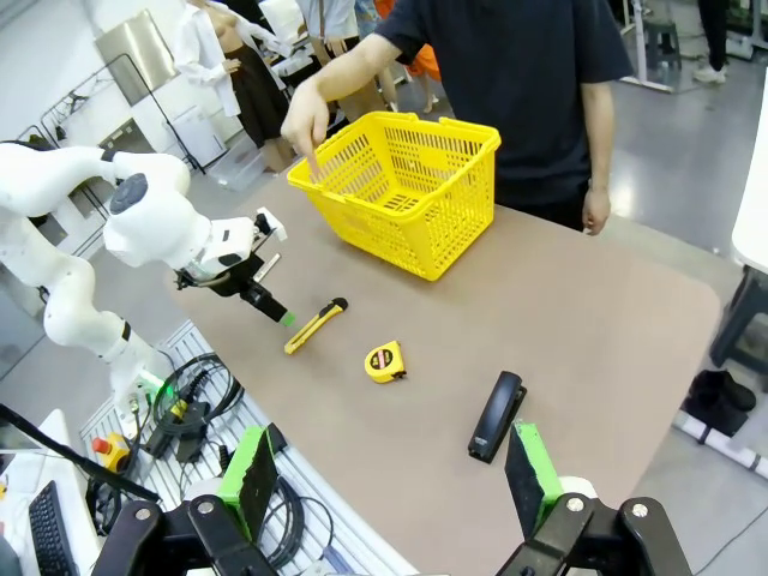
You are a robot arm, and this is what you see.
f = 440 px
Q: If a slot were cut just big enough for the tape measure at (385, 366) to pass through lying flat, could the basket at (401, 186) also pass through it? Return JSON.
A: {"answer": "no"}
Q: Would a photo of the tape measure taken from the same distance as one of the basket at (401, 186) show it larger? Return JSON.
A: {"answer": "no"}
